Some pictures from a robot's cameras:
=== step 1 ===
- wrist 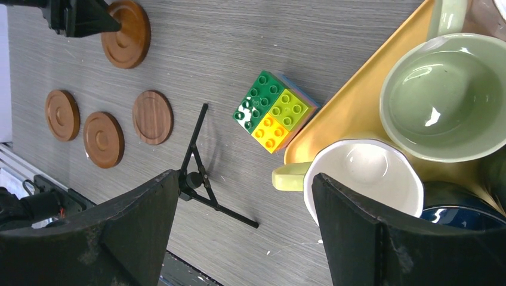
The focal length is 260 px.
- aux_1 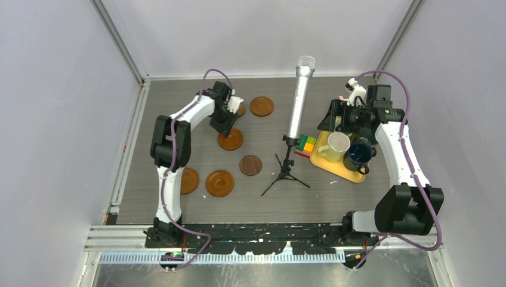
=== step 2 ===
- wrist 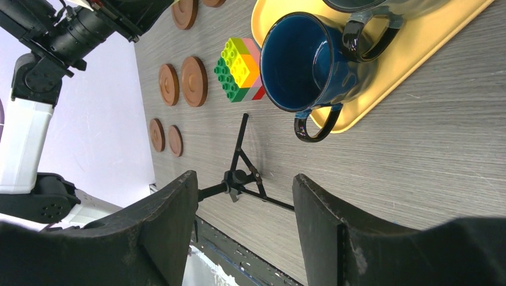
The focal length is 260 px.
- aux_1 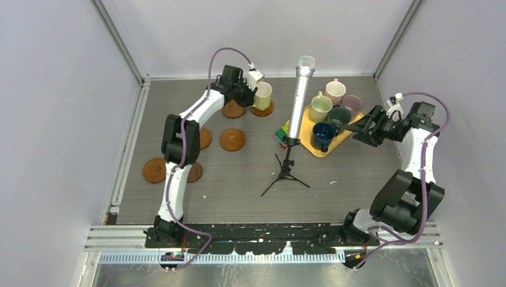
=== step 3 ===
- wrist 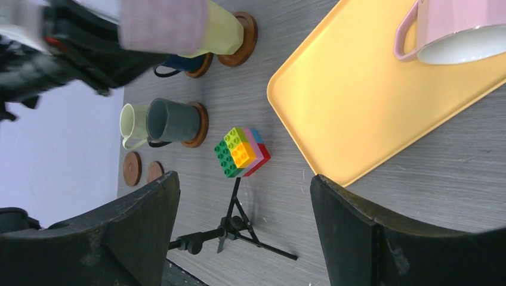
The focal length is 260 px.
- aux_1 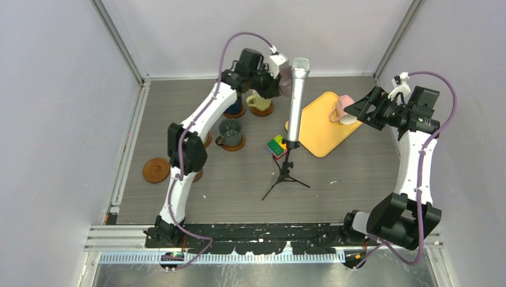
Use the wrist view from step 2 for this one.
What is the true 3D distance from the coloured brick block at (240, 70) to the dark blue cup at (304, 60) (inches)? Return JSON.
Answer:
{"estimate_in": 4}
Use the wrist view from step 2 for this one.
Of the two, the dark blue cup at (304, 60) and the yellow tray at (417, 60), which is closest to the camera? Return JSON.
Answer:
{"estimate": "yellow tray"}
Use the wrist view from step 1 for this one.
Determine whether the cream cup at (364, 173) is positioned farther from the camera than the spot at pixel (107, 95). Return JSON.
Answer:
{"estimate": false}
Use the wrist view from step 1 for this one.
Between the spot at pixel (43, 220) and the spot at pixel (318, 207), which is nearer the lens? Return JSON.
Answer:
{"estimate": "spot at pixel (318, 207)"}
